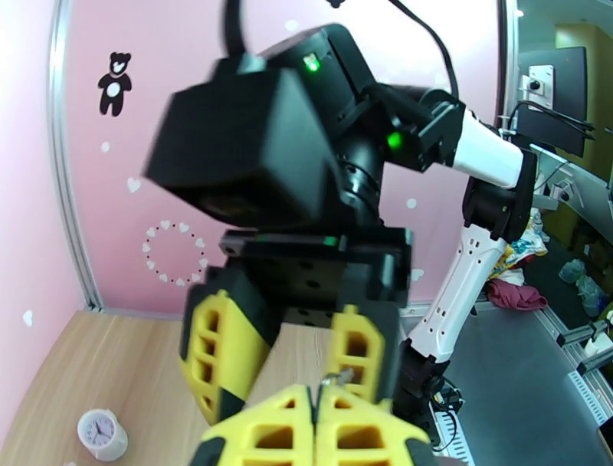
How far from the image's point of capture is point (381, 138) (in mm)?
204

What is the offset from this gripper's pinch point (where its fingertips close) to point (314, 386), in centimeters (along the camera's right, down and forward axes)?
(-0.2, 21.8, 45.0)

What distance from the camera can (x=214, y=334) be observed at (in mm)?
133

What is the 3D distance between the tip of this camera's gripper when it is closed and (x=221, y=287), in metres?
0.073

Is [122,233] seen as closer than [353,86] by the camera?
No

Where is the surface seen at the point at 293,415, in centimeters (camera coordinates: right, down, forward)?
(-0.5, 4.4, 7.1)

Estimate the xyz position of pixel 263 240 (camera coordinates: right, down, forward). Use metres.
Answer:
(-0.024, 0.000, 0.156)

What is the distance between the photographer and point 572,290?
81.89 inches

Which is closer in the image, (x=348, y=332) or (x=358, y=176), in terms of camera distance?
(x=348, y=332)

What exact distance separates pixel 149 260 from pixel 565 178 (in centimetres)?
107.2

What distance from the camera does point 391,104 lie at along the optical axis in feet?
0.610

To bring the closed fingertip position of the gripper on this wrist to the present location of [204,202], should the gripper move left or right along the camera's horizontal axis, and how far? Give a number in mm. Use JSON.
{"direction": "left", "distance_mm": 33}

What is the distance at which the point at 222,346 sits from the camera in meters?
0.128

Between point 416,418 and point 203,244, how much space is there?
22.35 inches

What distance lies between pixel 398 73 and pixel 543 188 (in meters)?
0.526

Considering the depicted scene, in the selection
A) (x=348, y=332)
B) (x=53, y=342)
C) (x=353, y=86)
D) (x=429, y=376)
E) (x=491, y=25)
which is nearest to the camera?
(x=348, y=332)

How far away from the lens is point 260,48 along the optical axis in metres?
0.526

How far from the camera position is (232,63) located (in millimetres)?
85

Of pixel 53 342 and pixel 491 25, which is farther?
pixel 53 342

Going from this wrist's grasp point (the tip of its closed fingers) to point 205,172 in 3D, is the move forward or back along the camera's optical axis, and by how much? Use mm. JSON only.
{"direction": "back", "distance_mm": 20}

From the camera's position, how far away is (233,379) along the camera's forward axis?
5.17 inches

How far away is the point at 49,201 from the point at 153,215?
300mm

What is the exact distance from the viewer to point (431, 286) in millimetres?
772

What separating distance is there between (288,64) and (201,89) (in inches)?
3.12

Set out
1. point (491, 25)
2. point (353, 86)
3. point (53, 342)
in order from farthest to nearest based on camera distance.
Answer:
point (53, 342), point (491, 25), point (353, 86)

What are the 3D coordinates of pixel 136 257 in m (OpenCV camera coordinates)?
(-0.443, 0.045, 0.705)
